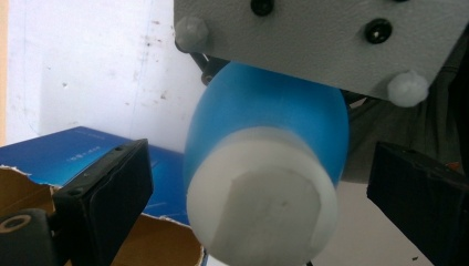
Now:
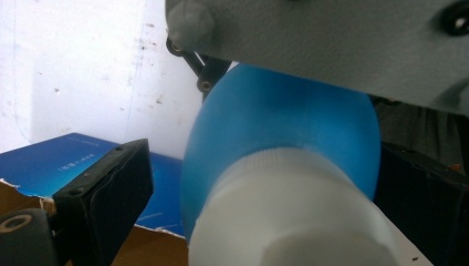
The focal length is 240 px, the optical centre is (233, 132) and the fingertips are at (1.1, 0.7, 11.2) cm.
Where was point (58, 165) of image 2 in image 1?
[66, 156]
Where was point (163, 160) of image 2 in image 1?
[165, 154]
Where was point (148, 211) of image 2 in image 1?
[152, 200]
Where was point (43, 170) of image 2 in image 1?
[52, 160]
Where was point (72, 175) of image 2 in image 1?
[79, 167]
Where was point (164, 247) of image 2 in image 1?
[167, 238]
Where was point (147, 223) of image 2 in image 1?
[151, 211]
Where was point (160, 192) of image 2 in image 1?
[163, 184]
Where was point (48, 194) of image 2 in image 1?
[57, 182]
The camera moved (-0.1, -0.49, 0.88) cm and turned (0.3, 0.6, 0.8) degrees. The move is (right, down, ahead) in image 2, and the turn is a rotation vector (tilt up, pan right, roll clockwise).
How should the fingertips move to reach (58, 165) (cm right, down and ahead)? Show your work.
In image 1: (66, 156)
Lens distortion: small
Corrected for the turn = (66, 156) rotated by (-0.3, -0.6, -0.8) degrees = (63, 160)
Parallax in x = 63 − 58 = 5 px, too small to triangulate
Depth ≈ 26.7 cm
Right of the camera ≈ -19.7 cm
Down from the camera ≈ 3.7 cm
From the fingertips = (right, down, depth) − fingertips = (-19.7, 3.7, 26.7) − (1.1, 0.7, 11.2) = (-20.8, 3.0, 15.5) cm
Would the fingertips close on that exact spot? no
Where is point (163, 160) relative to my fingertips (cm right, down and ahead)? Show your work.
In image 1: (165, 154)
Lens distortion: small
Corrected for the turn = (165, 154) rotated by (-0.3, -0.6, -0.8) degrees = (163, 156)
Parallax in y = 156 − 160 = -4 px, too small to triangulate
Depth ≈ 35.0 cm
Right of the camera = (x − centre x) × depth ÷ focal length = (163 − 233) × 35.0 ÷ 240 = -10.2 cm
Down from the camera = (y − centre y) × depth ÷ focal length = (160 − 132) × 35.0 ÷ 240 = 4.1 cm
From the fingertips = (right, down, depth) − fingertips = (-10.2, 4.1, 35.0) − (1.1, 0.7, 11.2) = (-11.3, 3.4, 23.8) cm
Would the fingertips close on that exact spot? no
